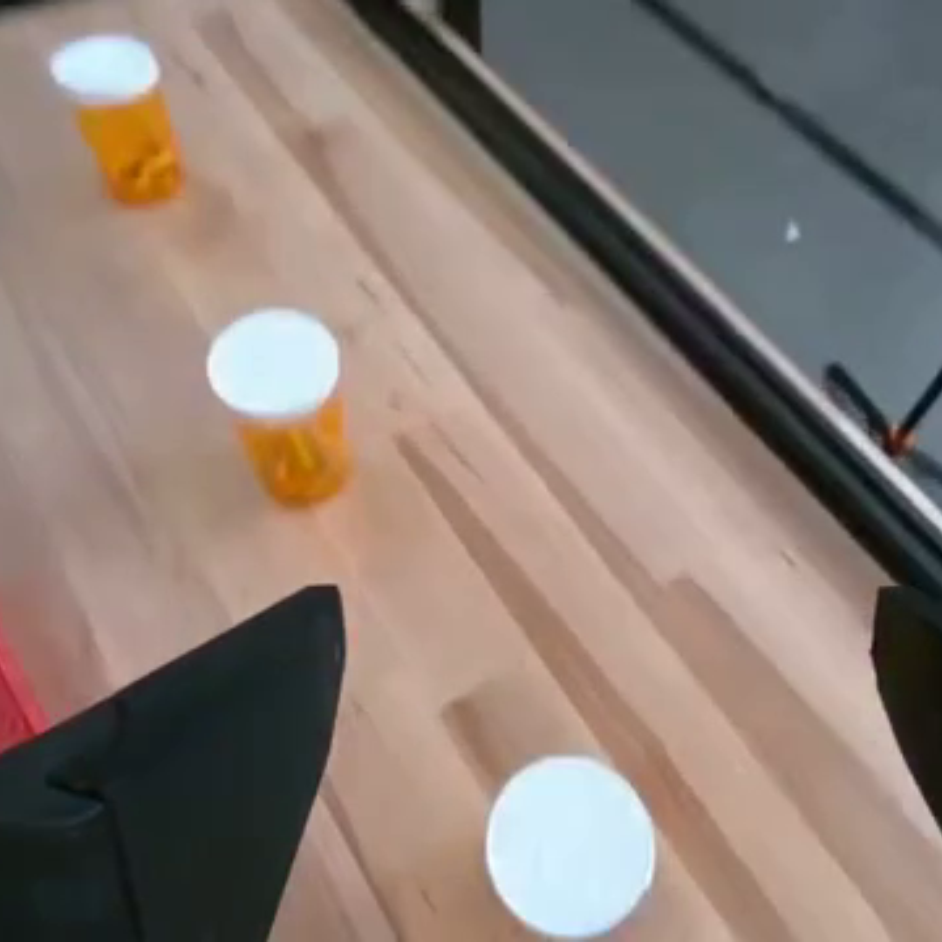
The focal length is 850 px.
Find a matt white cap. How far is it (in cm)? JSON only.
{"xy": [103, 66], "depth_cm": 38.9}
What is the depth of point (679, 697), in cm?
31.6
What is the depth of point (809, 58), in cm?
220.5
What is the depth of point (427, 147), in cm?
47.7
